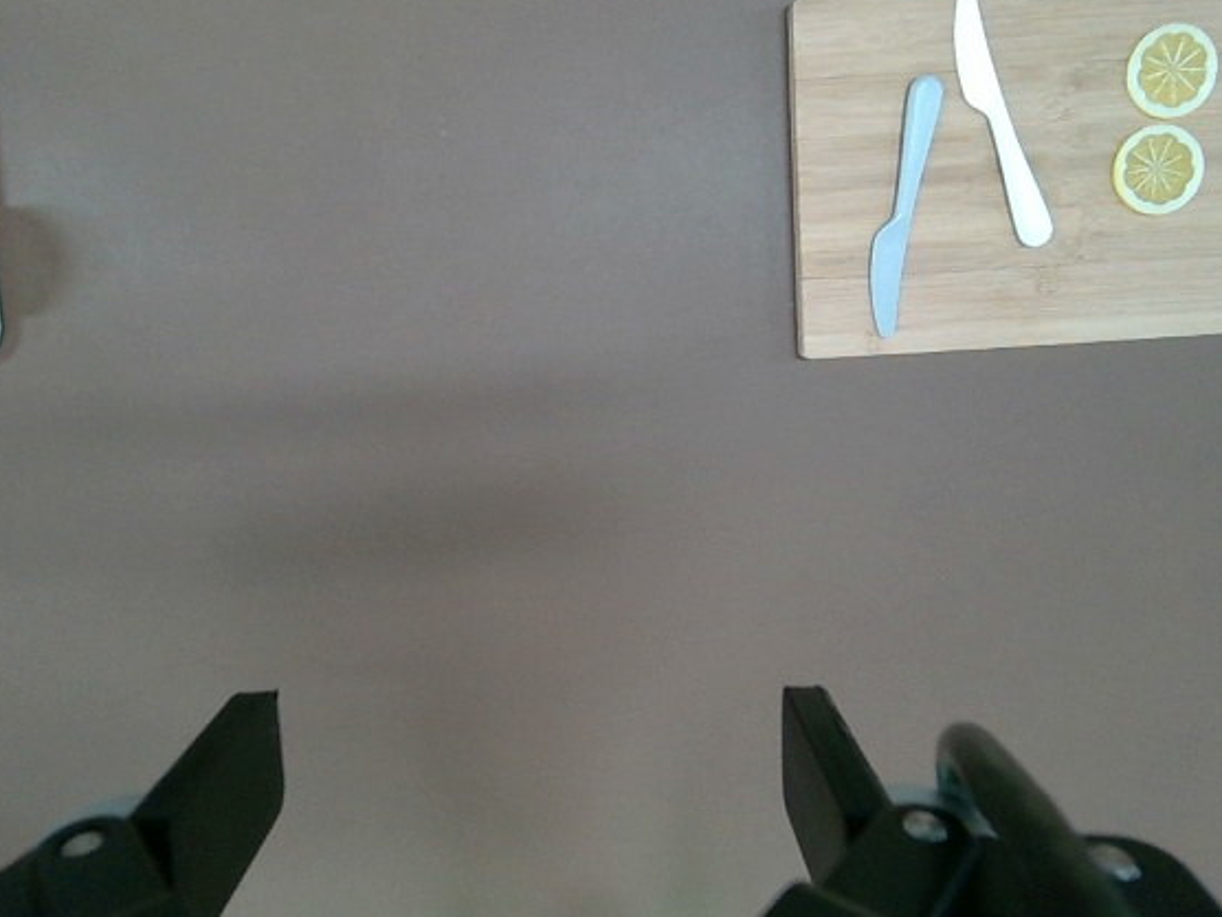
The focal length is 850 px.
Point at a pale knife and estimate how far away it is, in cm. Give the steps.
Location: (981, 86)
Edge pixels: (956, 4), (1037, 245)
Size in the image = √((1037 − 956)² + (245 − 4)²) = 254 px
True size ≈ 17.1 cm
Distance = focal length × true size ÷ size in the image = 850 × 17.1 ÷ 254 = 57.2 cm
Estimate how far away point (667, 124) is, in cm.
58.1
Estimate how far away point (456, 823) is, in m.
0.660
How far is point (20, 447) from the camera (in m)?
0.622
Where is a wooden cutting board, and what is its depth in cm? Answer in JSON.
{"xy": [1201, 269], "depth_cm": 58.4}
